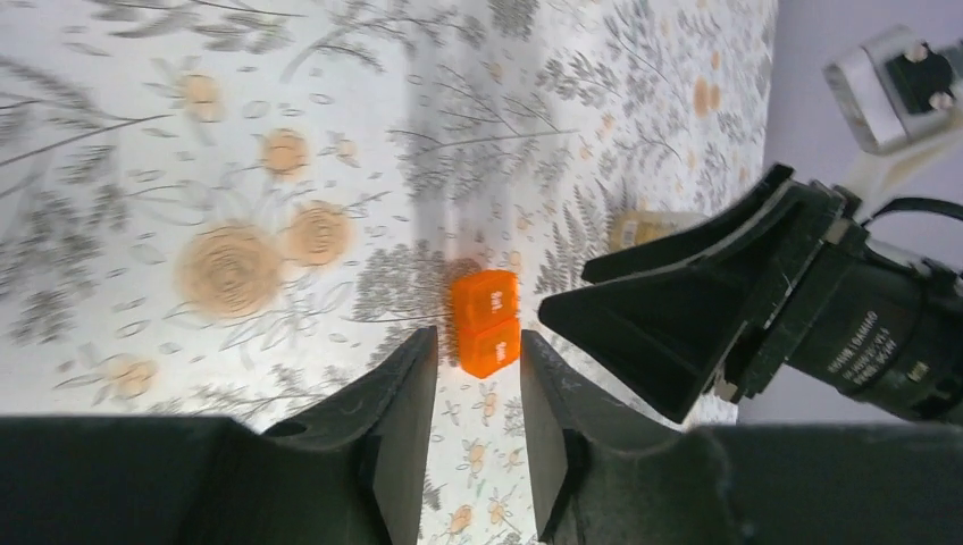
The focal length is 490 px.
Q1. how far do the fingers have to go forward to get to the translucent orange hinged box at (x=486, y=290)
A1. ~94 mm

